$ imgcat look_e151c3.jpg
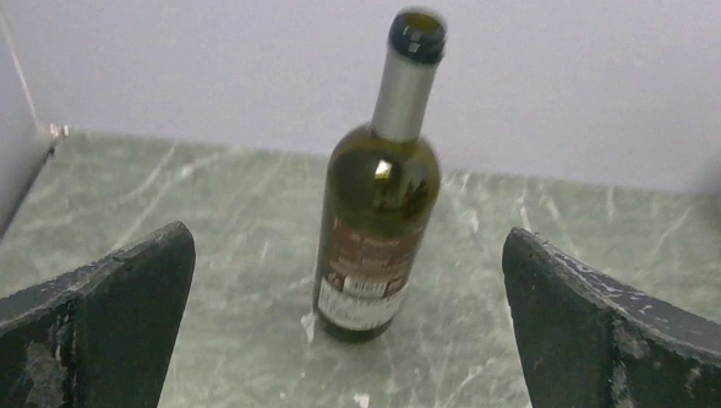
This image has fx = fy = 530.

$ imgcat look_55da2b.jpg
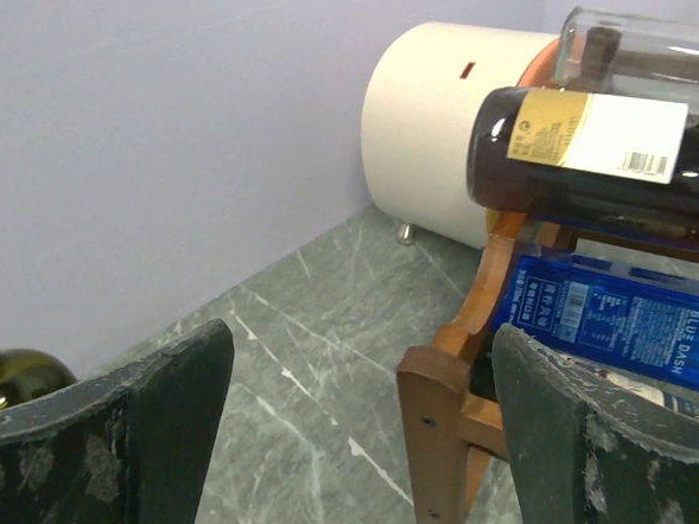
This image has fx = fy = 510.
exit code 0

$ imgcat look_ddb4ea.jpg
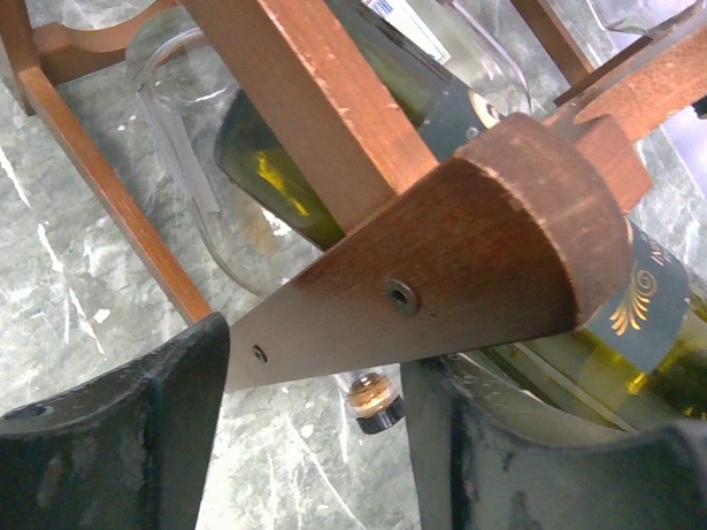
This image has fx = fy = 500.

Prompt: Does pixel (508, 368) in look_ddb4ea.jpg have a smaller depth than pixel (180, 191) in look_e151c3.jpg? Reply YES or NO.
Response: YES.

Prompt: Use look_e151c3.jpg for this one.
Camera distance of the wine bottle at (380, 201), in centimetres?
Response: Around 32.1 cm.

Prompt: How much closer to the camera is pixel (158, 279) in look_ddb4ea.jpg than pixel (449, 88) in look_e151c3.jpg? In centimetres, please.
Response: 26.8 cm.

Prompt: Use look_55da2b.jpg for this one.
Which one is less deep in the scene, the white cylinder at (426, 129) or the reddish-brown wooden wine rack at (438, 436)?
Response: The reddish-brown wooden wine rack.

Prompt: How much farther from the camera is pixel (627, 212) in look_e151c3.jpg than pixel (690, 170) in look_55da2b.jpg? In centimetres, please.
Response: 36.9 cm.

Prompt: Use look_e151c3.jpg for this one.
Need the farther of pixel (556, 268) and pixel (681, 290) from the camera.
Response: Pixel (681, 290).

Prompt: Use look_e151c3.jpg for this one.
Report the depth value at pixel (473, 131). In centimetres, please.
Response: Around 57.6 cm.

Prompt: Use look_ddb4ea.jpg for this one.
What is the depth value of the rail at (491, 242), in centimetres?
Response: Around 6.9 cm.

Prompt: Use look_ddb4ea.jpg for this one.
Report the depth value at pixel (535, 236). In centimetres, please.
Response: Around 6.4 cm.

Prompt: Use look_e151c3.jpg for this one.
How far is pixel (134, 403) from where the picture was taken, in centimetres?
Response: Around 11.5 cm.

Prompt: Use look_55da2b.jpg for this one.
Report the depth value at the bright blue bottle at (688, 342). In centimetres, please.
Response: Around 29.8 cm.

